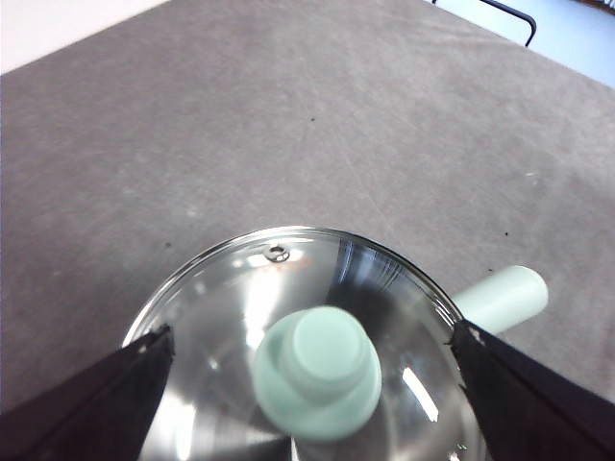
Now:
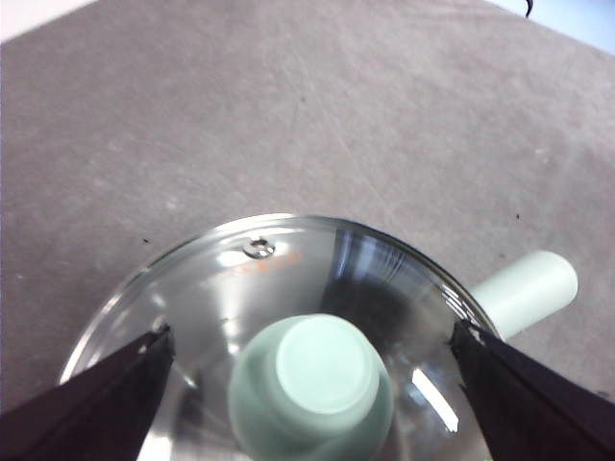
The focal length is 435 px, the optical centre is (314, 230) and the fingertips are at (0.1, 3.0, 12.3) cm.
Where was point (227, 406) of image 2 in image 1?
[249, 380]
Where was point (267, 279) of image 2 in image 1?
[282, 280]
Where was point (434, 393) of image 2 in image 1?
[412, 377]
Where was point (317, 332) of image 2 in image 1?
[324, 319]
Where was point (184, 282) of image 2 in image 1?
[214, 281]
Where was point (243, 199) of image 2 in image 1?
[256, 210]
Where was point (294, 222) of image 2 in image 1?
[305, 233]
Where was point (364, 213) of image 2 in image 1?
[366, 226]
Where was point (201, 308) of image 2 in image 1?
[226, 303]
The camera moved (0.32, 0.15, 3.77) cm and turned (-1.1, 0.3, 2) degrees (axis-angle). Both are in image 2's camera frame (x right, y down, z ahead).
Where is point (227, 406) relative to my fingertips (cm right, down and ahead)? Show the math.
Match in image 1: (249, 380)
Lens distortion: small
Without the rotation = (249, 380) rotated by (1.1, -0.3, -2) degrees = (252, 373)
Parallax in y = 373 - 406 = -33 px
Pixels from centre = 373 - 230 = 143 px
Depth = (focal length * move down - pixels from centre * move ahead) / parallax = (435 * 0.15 - 143 * 3.77) / (-33) = (65.25 - 539.11) / (-33) = -473.86 / (-33) = 14.4 cm
Right of the camera = (x - centre x) * depth / focal length = (227 - 314) * 14.4 / 435 = -2.9 cm
Down from the camera = (y - centre y) * depth / focal length = (406 - 230) * 14.4 / 435 = 5.8 cm
From the fingertips = (right, down, depth) - fingertips = (-2.9, 5.8, 14.4) - (0.1, 3.0, 12.3) = (-3.0, 2.8, 2.1) cm
If I closed now, would that point be between the fingertips? no
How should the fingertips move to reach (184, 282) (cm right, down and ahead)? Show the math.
Match in image 1: (214, 281)
Lens distortion: small
Without the rotation = (214, 281) rotated by (1.1, -0.3, -2) degrees = (214, 276)
Parallax in x = 214 - 184 = 30 px
Pixels from centre = 214 - 314 = -100 px
Depth = (focal length * move right - pixels from centre * move ahead) / parallax = (435 * 0.32 - (-100) * 3.77) / 30 = (139.2 - (-377)) / 30 = 516.2 / 30 = 17.2 cm
Right of the camera = (x - centre x) * depth / focal length = (184 - 314) * 17.2 / 435 = -5.1 cm
Down from the camera = (y - centre y) * depth / focal length = (282 - 230) * 17.2 / 435 = 2.1 cm
From the fingertips = (right, down, depth) - fingertips = (-5.1, 2.1, 17.2) - (0.1, 3.0, 12.3) = (-5.2, -0.9, 4.9) cm
If I closed now, would that point be between the fingertips? no
